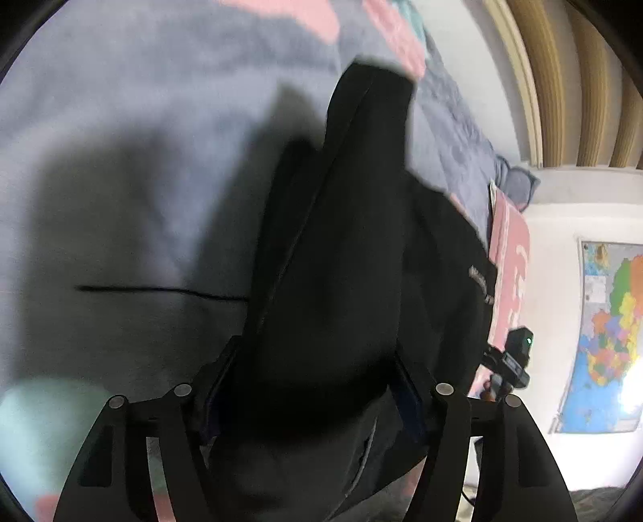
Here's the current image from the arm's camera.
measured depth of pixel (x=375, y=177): 3.7 in
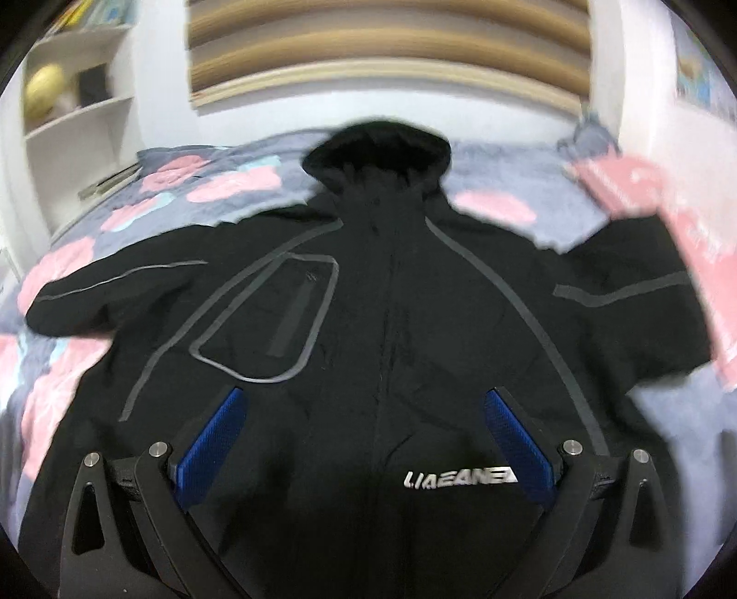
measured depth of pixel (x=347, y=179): 21.8 in
